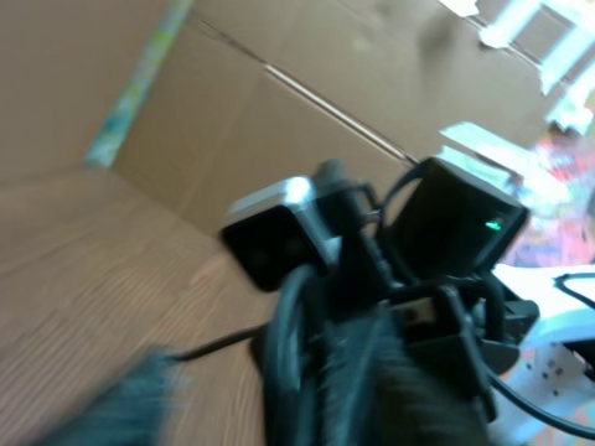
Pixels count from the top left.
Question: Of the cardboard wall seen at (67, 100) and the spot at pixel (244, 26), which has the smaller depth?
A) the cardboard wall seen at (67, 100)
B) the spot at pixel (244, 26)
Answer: A

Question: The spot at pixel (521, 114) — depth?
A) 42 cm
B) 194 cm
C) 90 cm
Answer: C

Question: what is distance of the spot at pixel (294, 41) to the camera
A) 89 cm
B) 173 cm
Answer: A

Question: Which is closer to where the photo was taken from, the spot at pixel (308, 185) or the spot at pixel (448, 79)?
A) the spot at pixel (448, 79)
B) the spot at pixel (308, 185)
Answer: B

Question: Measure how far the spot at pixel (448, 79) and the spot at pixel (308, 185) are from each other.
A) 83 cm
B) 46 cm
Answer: A

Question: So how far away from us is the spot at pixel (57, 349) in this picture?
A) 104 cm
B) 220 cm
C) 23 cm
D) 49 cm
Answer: D

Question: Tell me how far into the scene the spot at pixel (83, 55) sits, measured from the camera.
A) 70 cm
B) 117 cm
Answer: A

